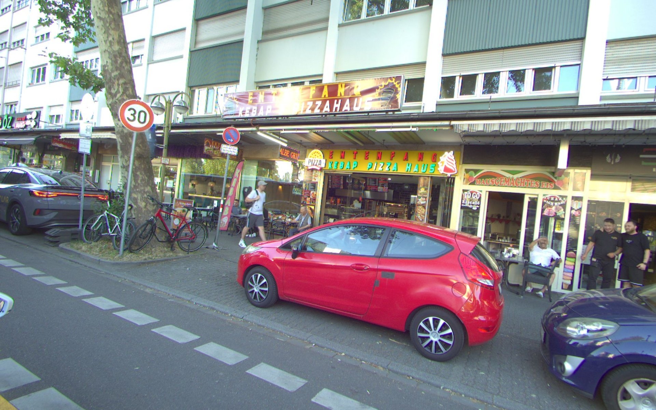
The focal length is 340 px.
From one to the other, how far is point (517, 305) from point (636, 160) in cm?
428

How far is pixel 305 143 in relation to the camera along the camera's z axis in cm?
1156

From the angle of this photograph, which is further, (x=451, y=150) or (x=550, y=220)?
(x=451, y=150)

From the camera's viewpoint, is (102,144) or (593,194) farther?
(102,144)

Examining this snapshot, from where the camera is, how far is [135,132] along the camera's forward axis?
648 cm

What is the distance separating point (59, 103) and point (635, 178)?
1105 inches

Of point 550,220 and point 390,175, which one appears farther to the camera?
point 390,175

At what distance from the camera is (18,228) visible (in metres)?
8.01

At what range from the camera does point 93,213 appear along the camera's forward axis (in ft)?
28.4

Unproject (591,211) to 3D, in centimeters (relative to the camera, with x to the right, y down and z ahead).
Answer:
(641, -7, 825)

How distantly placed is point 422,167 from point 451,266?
614 cm

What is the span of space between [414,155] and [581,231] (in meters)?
4.38

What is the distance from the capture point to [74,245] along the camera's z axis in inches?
286

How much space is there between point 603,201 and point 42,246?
1293 cm

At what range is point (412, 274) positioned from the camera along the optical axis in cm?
387

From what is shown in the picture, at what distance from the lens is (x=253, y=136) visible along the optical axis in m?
11.5

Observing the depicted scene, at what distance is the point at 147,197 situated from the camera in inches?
284

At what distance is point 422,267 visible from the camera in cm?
386

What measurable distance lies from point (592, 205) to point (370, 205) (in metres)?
9.34

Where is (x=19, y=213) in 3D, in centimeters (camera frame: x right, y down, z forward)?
(-725, -1, 788)

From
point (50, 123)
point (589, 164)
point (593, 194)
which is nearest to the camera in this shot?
point (589, 164)

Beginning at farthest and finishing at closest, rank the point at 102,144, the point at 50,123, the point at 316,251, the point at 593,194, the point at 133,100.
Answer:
the point at 50,123
the point at 102,144
the point at 593,194
the point at 133,100
the point at 316,251

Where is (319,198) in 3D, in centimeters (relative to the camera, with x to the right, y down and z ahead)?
(-34, -51, 1132)
